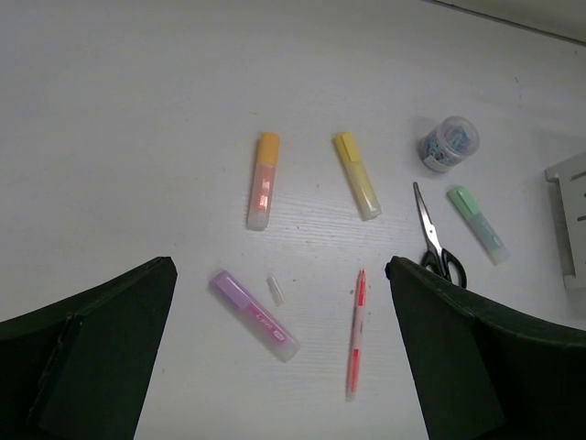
### If the orange highlighter located at (267, 155) and the scissors traded places in a tray, with the orange highlighter located at (267, 155) moving to where the scissors is, which way in the image would the orange highlighter located at (267, 155) move, left or right?
right

### If the arm adds an item to the right end of the row formed by the scissors and the purple highlighter located at (281, 343), which one does it go next to, the purple highlighter located at (281, 343) or the scissors?
the scissors

### Sweeping a ruler's edge top-to-bottom across the picture, which object does it meet first, the scissors or the yellow highlighter located at (344, 141)?
the yellow highlighter

### Which way should the gripper move sideways to bump into the yellow highlighter located at (344, 141), left or right, from the camera's view?
right

